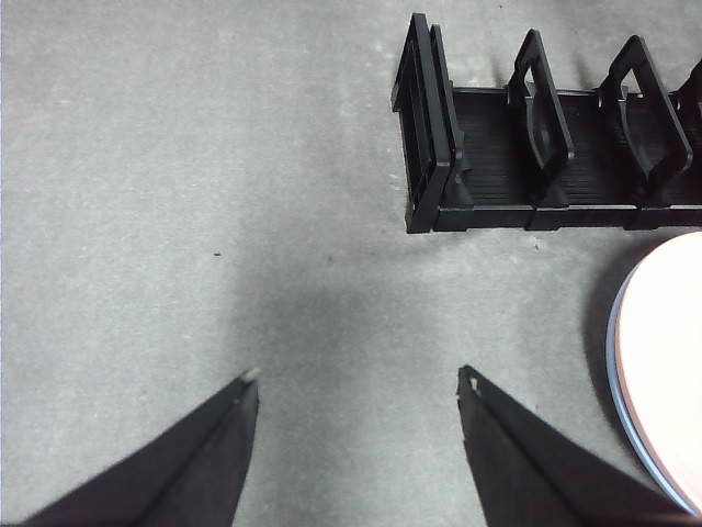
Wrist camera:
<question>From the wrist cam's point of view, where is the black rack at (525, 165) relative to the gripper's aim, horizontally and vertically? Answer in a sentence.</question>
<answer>Move 12.2 cm right and 1.0 cm up to align with the black rack at (525, 165).</answer>
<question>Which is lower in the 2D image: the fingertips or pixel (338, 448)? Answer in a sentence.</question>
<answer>In the 2D image, pixel (338, 448) appears lower than the fingertips.</answer>
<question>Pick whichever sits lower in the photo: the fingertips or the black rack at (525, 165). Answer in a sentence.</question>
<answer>In the photo, the fingertips appear lower than the black rack at (525, 165).</answer>
